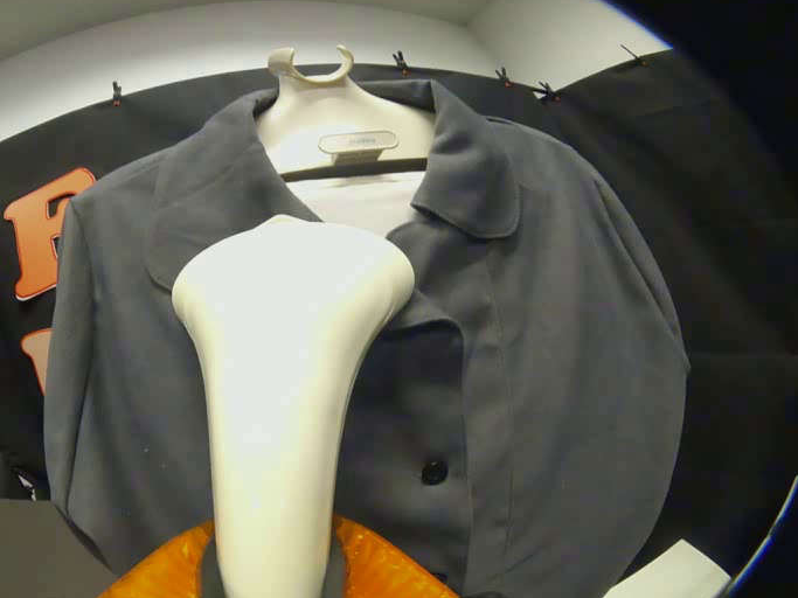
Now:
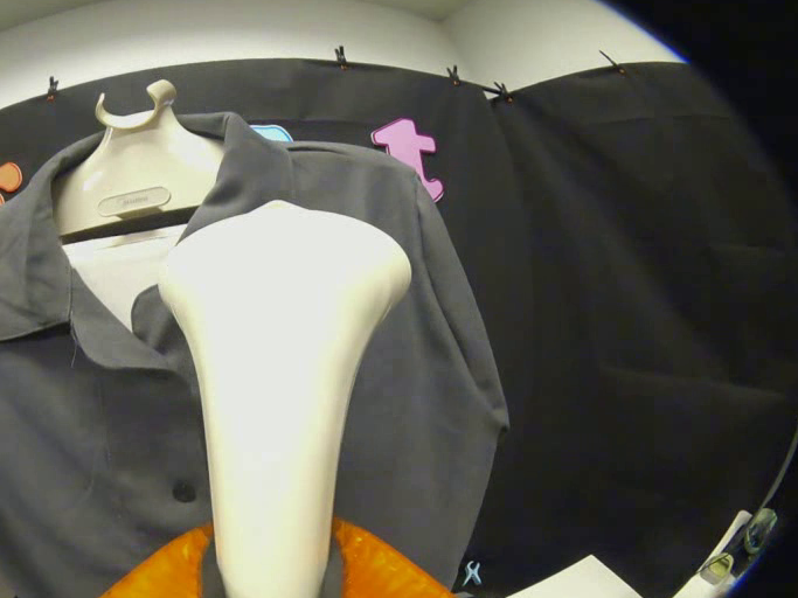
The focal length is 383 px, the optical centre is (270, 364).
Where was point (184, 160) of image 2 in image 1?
[391, 112]
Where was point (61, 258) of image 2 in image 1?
[285, 193]
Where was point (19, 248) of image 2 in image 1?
[226, 183]
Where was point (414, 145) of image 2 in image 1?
hidden
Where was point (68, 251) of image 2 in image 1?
[289, 187]
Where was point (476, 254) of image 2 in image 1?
hidden
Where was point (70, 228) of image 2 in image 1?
[280, 169]
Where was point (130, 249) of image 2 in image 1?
[356, 190]
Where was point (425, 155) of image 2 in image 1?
hidden
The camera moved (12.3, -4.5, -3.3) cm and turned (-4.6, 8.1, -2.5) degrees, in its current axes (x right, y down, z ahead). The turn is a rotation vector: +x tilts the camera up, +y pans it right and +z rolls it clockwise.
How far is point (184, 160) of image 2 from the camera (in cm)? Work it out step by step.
In image 1: (391, 112)
Lens distortion: too large to triangulate
Depth ≈ 23.1 cm
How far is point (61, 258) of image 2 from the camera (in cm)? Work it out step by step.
In image 1: (285, 193)
Lens distortion: too large to triangulate
Depth ≈ 21.4 cm
